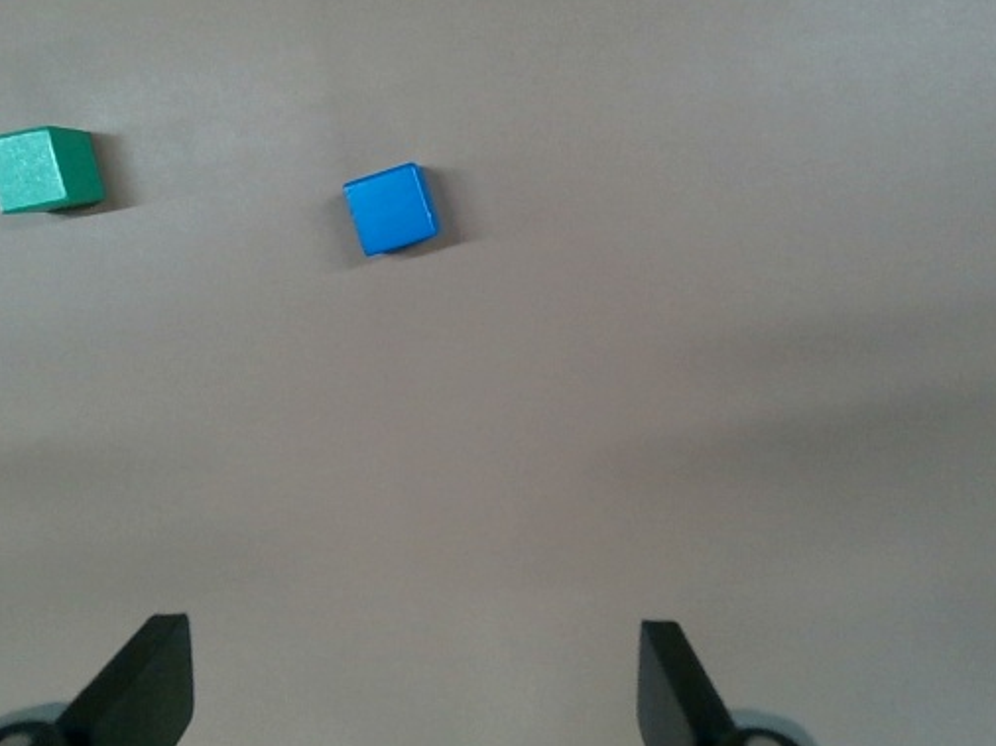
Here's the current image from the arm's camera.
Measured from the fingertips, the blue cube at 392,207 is 14.5 in away.
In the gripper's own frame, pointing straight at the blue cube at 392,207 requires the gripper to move up.
